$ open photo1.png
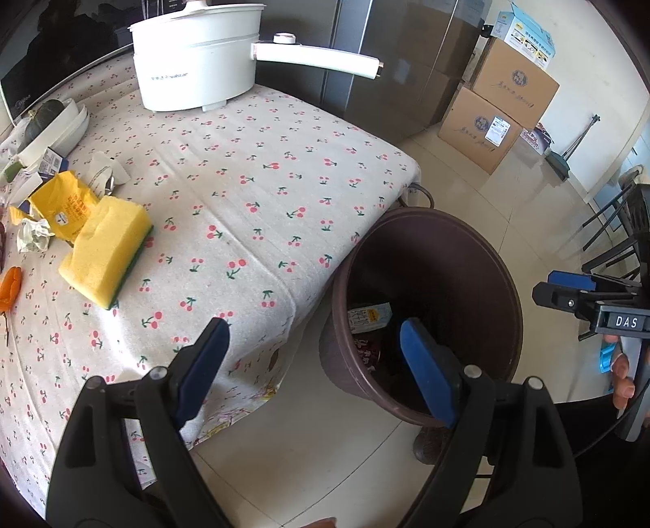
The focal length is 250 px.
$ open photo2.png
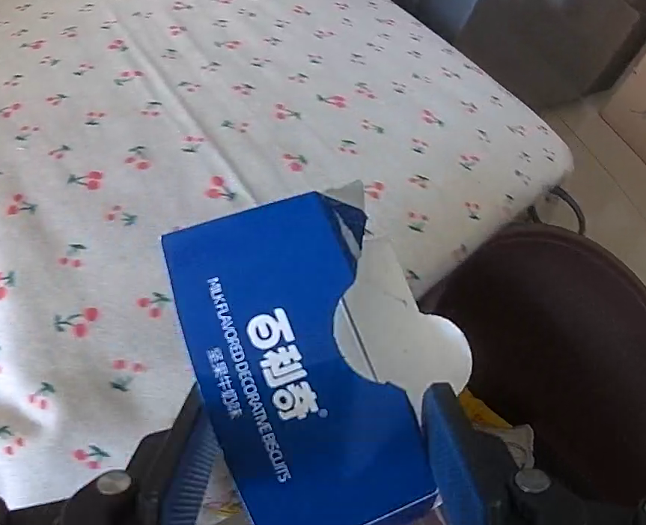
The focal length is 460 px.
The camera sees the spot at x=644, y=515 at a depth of 5.9 centimeters.
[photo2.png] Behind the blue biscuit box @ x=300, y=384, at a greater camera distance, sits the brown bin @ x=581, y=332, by 24.7 centimeters.
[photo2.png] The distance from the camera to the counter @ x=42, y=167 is 19.6 centimeters.
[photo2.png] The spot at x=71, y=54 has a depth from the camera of 24.9 centimeters.
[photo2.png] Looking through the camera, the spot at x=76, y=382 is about 14.6 centimeters away.
